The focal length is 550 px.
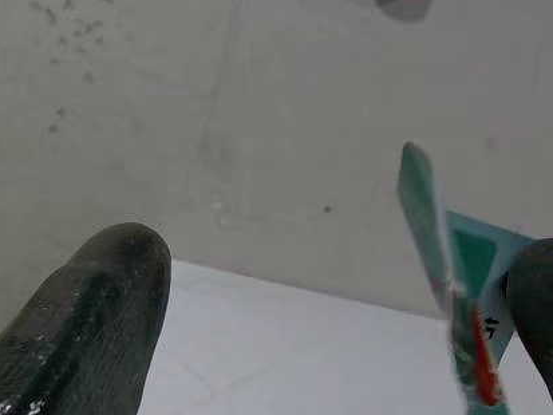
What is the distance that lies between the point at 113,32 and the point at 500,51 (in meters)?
0.536

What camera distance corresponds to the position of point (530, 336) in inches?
3.62

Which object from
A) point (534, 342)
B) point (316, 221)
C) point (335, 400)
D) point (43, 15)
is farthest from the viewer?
point (316, 221)

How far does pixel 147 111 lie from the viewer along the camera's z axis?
698 mm

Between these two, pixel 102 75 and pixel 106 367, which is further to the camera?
pixel 102 75

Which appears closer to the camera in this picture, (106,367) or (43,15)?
(106,367)

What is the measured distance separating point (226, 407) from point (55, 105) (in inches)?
17.46

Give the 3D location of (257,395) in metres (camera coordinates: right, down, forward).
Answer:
(-0.016, 0.160, 0.459)

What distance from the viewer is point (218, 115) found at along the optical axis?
28.15 inches

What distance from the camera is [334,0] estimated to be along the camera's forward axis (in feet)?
2.283

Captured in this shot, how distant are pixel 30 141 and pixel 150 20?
210 millimetres

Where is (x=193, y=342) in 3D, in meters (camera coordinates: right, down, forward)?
(-0.079, 0.129, 0.521)

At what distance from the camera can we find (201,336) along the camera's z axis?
0.535 m

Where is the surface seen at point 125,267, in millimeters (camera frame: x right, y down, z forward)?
(-22, 9, 81)

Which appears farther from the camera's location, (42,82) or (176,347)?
(42,82)

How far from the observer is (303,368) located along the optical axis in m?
0.534

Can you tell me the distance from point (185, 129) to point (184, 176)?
6.2 centimetres

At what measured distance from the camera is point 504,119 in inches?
31.94

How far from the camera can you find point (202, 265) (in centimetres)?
75.4

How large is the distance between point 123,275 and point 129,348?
10 mm

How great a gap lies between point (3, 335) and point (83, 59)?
2.192 feet

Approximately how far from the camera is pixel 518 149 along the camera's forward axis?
826 mm

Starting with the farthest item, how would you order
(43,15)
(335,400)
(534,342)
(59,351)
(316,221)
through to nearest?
(316,221) → (43,15) → (335,400) → (534,342) → (59,351)
